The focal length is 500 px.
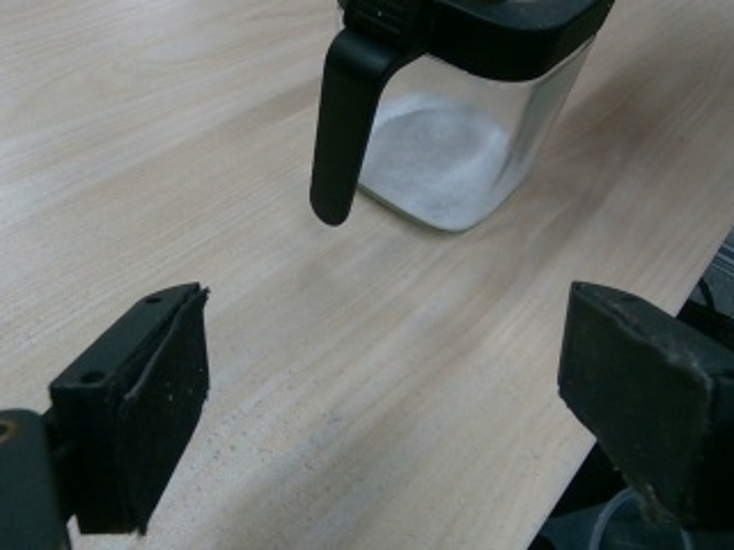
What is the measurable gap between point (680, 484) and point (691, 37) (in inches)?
14.33

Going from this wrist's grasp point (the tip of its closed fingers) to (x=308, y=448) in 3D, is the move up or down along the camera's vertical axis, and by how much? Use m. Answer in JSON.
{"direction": "down", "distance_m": 0.041}

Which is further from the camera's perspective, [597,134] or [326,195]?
[597,134]

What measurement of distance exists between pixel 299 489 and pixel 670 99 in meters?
0.284

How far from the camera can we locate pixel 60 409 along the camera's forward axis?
60mm

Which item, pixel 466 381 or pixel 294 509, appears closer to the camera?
pixel 294 509

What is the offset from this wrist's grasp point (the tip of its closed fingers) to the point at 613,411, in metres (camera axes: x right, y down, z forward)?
(0.037, 0.016, -0.028)

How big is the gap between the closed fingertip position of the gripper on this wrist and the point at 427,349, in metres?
0.053

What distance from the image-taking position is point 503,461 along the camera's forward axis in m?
0.143

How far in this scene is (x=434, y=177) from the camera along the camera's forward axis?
186mm

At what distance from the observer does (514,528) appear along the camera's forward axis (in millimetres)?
132

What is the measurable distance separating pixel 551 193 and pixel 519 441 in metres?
0.115

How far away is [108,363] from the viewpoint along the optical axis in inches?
2.56

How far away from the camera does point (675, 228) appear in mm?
214

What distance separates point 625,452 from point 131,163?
19.6 cm

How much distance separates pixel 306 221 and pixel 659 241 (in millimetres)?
144

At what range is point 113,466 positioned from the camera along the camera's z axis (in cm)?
6.2

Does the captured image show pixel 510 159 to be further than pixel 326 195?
Yes

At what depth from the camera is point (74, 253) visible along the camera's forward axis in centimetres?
16.8

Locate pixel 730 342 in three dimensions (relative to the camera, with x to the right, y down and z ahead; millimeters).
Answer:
(302, 56, 424)

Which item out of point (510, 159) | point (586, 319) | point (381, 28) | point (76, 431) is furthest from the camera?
point (510, 159)

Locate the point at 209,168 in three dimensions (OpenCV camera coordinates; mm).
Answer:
(-65, -44, 203)

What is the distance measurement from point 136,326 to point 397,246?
0.406 ft

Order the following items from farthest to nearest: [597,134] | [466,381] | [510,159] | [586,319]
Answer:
[597,134], [510,159], [466,381], [586,319]

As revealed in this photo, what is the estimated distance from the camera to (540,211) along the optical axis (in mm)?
210

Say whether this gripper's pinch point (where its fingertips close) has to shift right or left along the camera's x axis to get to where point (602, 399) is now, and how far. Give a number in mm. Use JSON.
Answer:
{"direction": "right", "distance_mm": 36}

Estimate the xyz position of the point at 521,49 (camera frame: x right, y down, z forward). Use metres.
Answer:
(0.040, -0.059, 0.131)
